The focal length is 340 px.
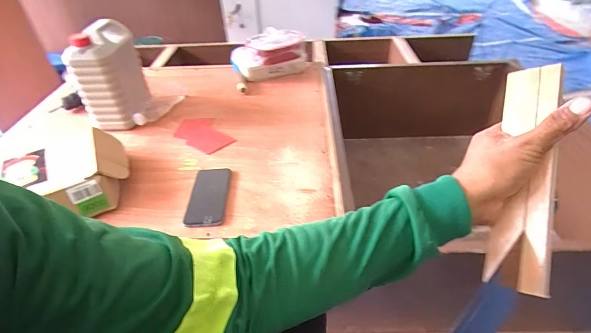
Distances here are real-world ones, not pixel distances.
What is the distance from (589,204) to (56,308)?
834mm

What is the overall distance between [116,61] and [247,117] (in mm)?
348

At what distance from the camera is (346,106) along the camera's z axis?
4.059 feet

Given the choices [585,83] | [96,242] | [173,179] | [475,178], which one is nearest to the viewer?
[96,242]

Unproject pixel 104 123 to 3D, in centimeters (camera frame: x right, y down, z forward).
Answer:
(-48.6, -11.0, 86.0)

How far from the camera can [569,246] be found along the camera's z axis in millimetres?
554

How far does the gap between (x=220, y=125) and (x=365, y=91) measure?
22.01 inches

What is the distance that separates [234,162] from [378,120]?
711 millimetres

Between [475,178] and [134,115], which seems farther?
[134,115]

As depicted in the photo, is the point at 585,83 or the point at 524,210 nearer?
the point at 524,210

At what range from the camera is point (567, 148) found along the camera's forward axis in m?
0.78

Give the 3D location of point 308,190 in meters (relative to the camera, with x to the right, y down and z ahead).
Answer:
(0.027, 0.048, 0.677)

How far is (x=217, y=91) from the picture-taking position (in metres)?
1.00

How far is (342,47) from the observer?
1.28m

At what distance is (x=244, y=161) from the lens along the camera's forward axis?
2.505 ft

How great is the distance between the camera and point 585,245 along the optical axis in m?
0.55

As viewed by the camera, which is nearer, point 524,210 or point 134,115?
point 524,210

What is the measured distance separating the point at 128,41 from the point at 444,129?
108.2 centimetres

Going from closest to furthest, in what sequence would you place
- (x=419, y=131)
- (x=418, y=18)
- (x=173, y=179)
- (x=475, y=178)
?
1. (x=475, y=178)
2. (x=173, y=179)
3. (x=419, y=131)
4. (x=418, y=18)

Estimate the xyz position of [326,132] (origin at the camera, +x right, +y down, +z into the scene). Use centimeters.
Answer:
(7.6, -8.4, 82.4)

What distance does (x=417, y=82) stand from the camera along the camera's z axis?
45.25 inches

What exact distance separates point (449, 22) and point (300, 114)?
173.0 centimetres

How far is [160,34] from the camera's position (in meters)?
1.63
